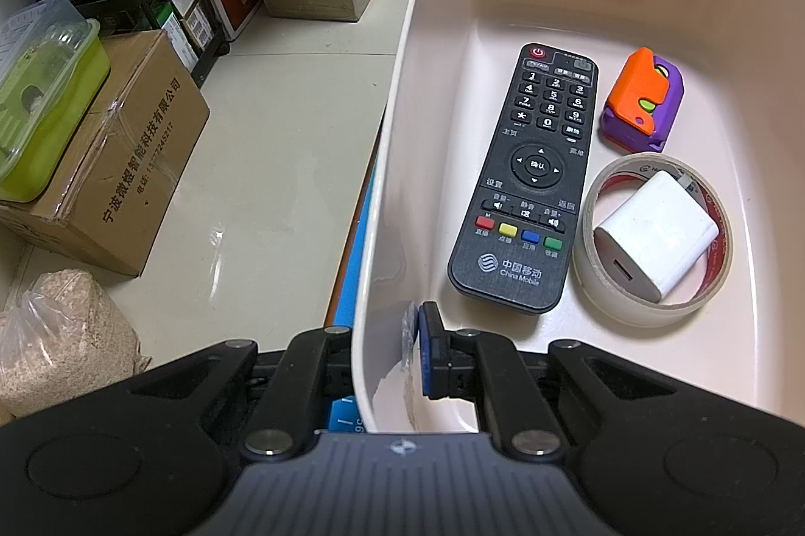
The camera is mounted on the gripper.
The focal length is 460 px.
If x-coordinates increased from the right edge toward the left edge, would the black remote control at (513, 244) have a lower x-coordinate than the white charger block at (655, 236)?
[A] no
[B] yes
A
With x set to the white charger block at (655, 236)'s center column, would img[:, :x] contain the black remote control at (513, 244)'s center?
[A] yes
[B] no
A
